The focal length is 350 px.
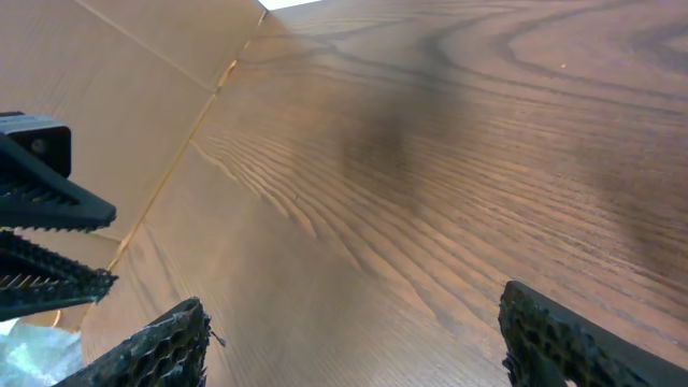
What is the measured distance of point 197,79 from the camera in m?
0.741

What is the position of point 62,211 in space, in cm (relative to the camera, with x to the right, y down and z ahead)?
(-12.4, 0.9, 15.4)

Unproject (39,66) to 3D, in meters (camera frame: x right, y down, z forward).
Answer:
(-0.516, -0.215, 0.592)

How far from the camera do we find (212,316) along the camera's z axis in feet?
1.451

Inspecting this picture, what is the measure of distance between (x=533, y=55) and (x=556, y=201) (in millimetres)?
137

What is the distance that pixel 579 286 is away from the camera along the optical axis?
21.0 cm

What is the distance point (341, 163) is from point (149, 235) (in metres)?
0.489

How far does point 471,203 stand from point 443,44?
0.192 meters

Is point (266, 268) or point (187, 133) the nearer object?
point (266, 268)

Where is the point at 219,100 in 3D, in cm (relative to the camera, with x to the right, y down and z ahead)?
(-25.9, -19.5, 74.4)

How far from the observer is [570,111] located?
0.257m

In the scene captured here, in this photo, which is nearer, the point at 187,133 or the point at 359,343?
the point at 359,343

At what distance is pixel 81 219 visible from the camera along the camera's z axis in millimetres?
155

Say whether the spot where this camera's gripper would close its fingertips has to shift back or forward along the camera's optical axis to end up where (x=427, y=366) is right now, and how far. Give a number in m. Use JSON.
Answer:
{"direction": "forward", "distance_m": 0.154}

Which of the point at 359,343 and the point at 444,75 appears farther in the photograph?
the point at 444,75

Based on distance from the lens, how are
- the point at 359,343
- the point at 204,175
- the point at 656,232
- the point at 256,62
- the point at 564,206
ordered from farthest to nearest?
the point at 256,62
the point at 204,175
the point at 359,343
the point at 564,206
the point at 656,232

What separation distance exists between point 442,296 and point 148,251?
1.955 ft

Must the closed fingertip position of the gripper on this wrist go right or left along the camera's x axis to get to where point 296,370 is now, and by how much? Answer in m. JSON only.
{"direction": "left", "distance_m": 0.041}

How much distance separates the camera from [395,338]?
0.896ft

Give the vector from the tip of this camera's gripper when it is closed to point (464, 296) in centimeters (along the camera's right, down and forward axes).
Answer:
(9.0, 4.1, 15.7)

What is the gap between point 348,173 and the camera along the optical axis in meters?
0.386

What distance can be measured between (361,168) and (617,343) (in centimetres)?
32.0

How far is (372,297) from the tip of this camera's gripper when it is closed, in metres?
0.216

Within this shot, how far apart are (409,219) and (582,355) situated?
24.7cm

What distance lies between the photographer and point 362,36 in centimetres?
48.2

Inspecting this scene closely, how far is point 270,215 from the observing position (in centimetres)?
45.0

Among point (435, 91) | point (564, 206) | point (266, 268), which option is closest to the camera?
point (564, 206)
